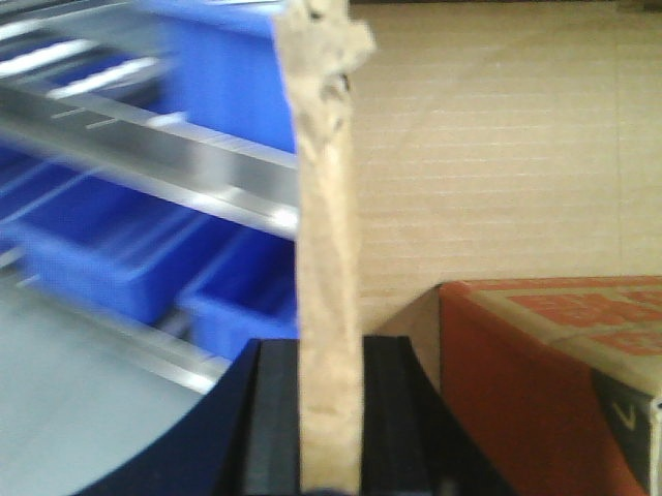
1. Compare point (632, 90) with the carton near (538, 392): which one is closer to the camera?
carton near (538, 392)
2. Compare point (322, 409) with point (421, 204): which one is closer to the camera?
point (322, 409)
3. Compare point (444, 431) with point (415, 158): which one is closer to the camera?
point (444, 431)
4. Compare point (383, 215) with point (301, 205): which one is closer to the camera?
point (301, 205)
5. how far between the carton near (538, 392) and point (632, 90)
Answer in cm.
18.3
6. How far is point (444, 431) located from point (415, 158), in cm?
19.5
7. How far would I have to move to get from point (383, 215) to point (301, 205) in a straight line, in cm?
19.1
